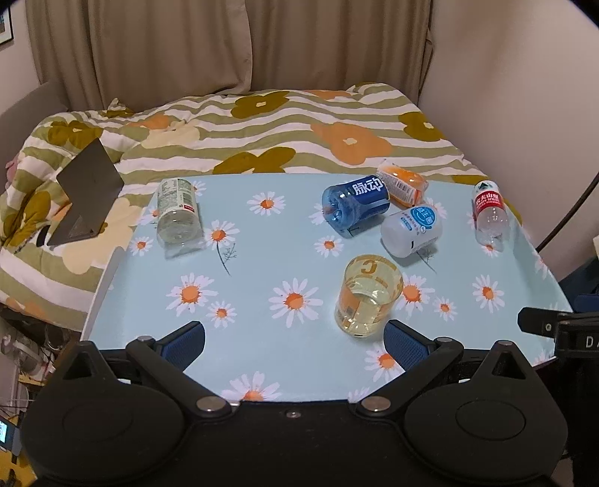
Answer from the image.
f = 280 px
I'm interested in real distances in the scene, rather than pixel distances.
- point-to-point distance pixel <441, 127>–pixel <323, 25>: 81.5cm
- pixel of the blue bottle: <356, 204>
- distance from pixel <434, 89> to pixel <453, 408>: 159.9cm
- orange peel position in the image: Not in frame
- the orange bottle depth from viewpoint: 41.4cm
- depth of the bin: Bin not found
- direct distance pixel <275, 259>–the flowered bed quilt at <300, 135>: 63.5cm
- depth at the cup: 26.0cm
